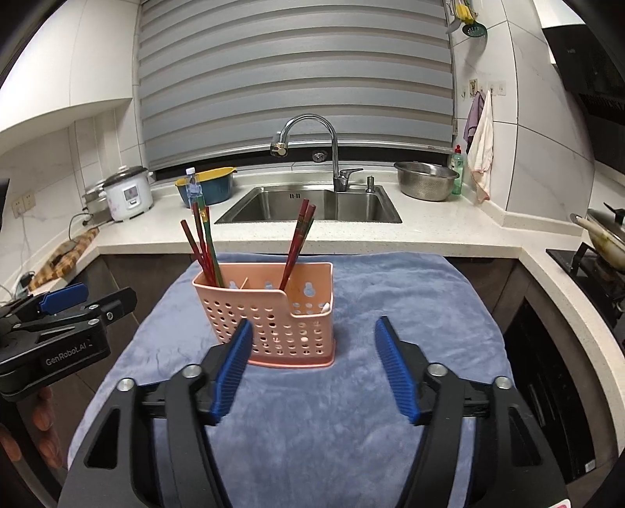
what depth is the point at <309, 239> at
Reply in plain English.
The camera is 59 cm from the point at <309, 239>.
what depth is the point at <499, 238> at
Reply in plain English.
The camera is 57 cm from the point at <499, 238>.
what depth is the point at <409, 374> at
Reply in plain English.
The camera is 8 cm from the point at <409, 374>.
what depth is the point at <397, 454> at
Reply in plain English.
The camera is 21 cm from the point at <397, 454>.
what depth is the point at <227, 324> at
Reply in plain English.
The camera is 32 cm from the point at <227, 324>.
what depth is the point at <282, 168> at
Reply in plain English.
The camera is 109 cm from the point at <282, 168>.
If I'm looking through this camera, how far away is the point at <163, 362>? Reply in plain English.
Maybe 34 cm.
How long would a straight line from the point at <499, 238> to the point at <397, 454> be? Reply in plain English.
Looks like 65 cm.
